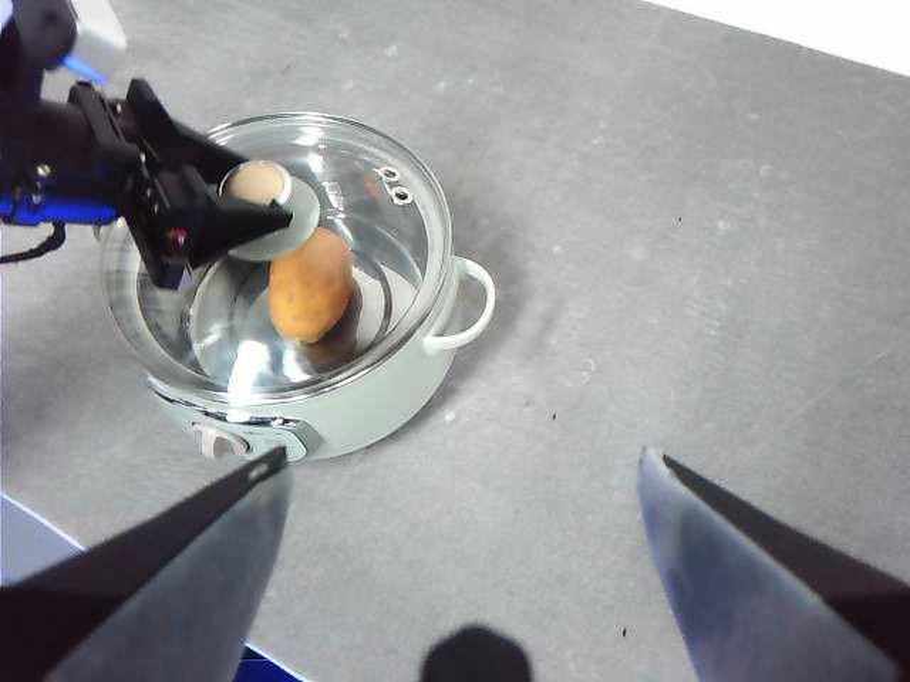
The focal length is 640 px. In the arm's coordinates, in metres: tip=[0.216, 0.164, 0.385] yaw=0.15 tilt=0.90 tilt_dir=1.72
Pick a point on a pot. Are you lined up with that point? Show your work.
Pot: at (357, 399)
Going straight down, the gripper lands at: (458, 641)
Error right in the picture ≈ -0.069 m
Error up in the picture ≈ 0.134 m
Picture right, in the arm's axes = (cos(yaw), sin(yaw)) = (cos(0.15), sin(0.15)) = (0.989, 0.149)
Picture up, in the arm's axes = (-sin(yaw), cos(yaw)) = (-0.149, 0.989)
Move = error right · picture right + error up · picture up = -0.069 · (0.989, 0.149) + 0.134 · (-0.149, 0.989) = (-0.088, 0.122) m
Target = tip + move = (0.216, 0.164) + (-0.088, 0.122) = (0.128, 0.286) m
Length of the move = √((-0.088)² + 0.122²) = 0.150 m
Lined up (within 0.02 m)? 0.150 ≥ 0.02, so no
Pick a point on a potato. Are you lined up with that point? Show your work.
Potato: at (310, 284)
Going straight down, the gripper lands at: (458, 641)
Error right in the picture ≈ -0.111 m
Error up in the picture ≈ 0.224 m
Picture right, in the arm's axes = (cos(yaw), sin(yaw)) = (cos(0.15), sin(0.15)) = (0.989, 0.149)
Picture up, in the arm's axes = (-sin(yaw), cos(yaw)) = (-0.149, 0.989)
Move = error right · picture right + error up · picture up = -0.111 · (0.989, 0.149) + 0.224 · (-0.149, 0.989) = (-0.143, 0.205) m
Target = tip + move = (0.216, 0.164) + (-0.143, 0.205) = (0.073, 0.369) m
Length of the move = √((-0.143)² + 0.205²) = 0.250 m
Lined up (within 0.02 m)? 0.250 ≥ 0.02, so no
